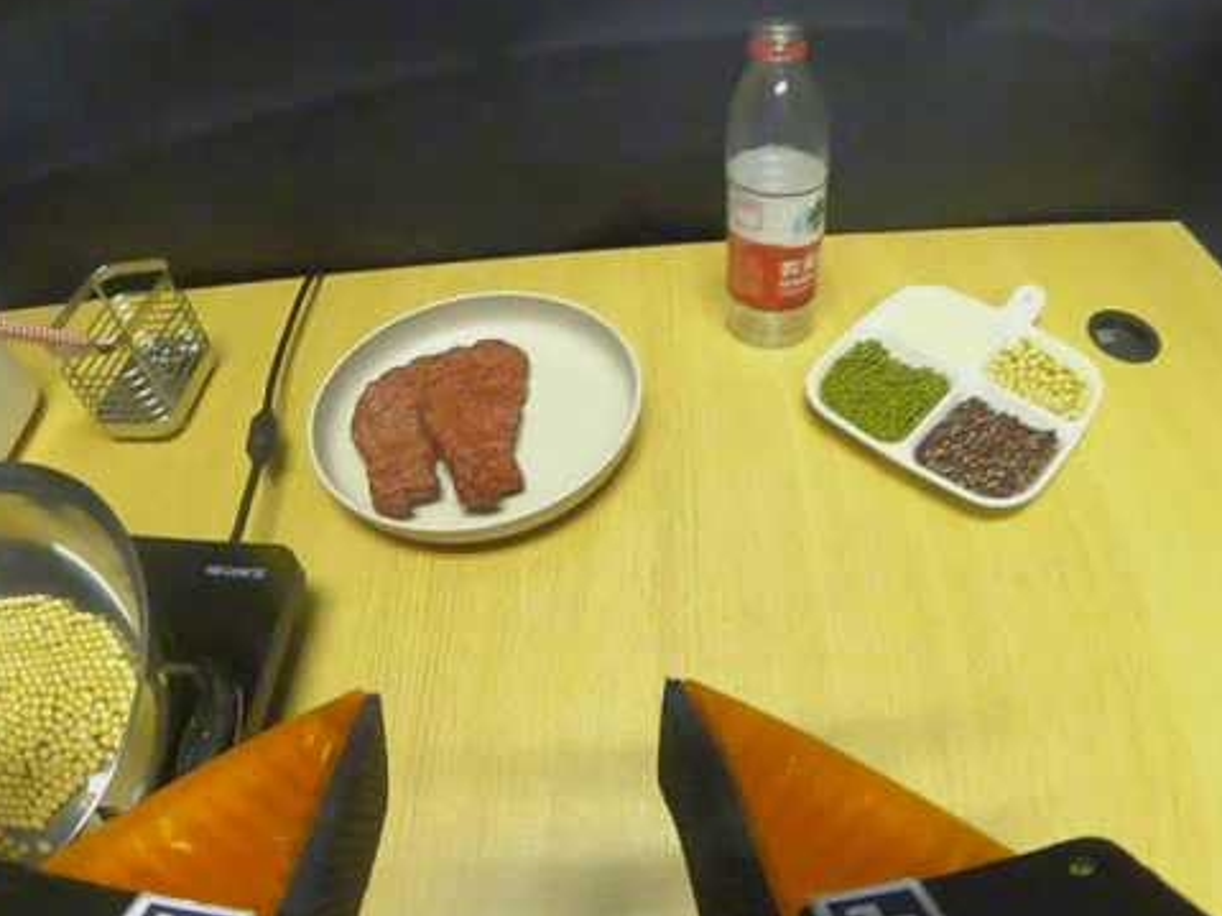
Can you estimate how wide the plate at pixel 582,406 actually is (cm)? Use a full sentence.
Width-wise, the plate at pixel 582,406 comes in at 21 cm.

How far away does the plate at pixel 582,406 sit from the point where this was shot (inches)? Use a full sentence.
In this image, the depth of the plate at pixel 582,406 is roughly 20 in.

